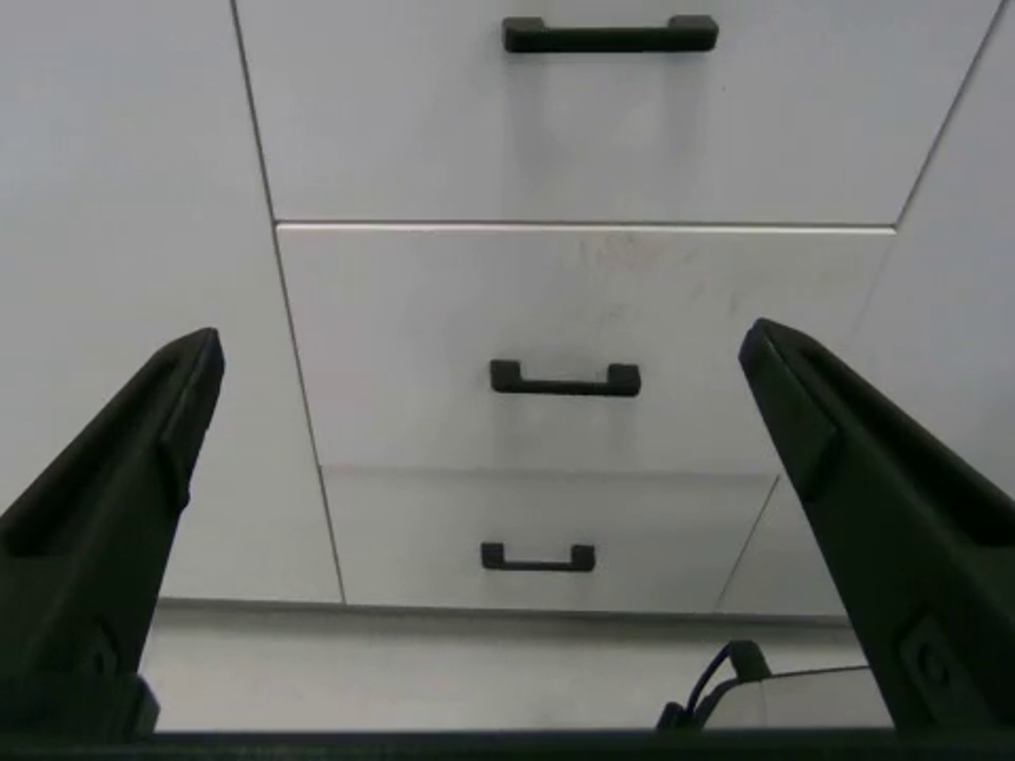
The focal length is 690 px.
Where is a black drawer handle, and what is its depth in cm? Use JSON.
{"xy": [686, 34], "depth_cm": 33.7}
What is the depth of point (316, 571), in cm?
69.1
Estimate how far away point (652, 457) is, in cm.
56.4
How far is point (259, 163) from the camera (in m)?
0.40
